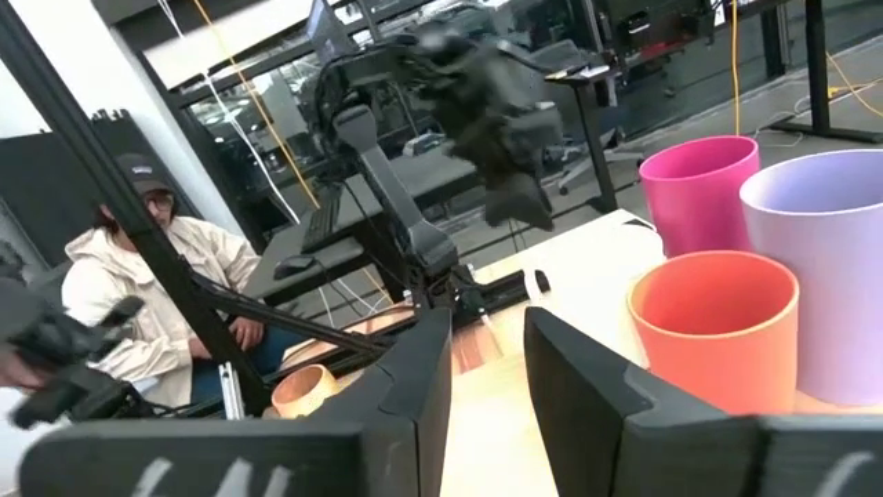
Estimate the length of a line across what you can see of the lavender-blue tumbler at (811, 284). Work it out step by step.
True size ≈ 14.3 cm
Endpoints: (811, 155), (811, 395)
Apparent size = 395 - 155 = 240 px
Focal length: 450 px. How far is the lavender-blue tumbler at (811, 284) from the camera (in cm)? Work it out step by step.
Depth = focal length * true size / apparent size = 450 * 14.3 / 240 = 26.8 cm
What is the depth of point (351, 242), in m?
1.270
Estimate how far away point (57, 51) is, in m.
3.120
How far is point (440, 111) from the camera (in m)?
0.518
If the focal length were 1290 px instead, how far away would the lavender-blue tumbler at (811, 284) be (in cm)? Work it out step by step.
Depth = focal length * true size / apparent size = 1290 * 14.3 / 240 = 76.9 cm
